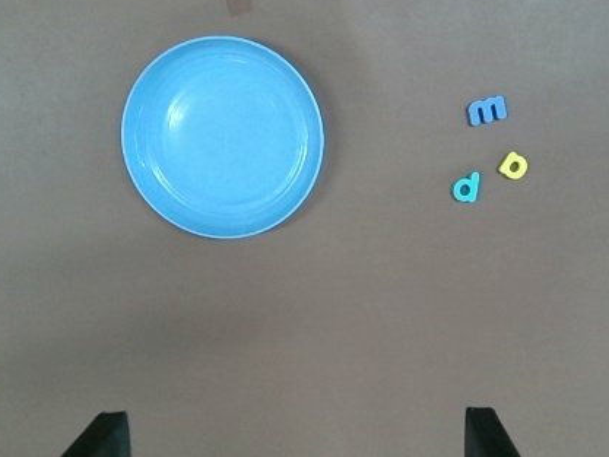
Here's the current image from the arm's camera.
Find the bare blue plate. Give the pixel, then the depth in mm. Answer n/a if you can't see it.
221,135, 570 millimetres
Can you tell how far the spot at 95,307 is from the camera in mm? A rough figure will do.
622 millimetres
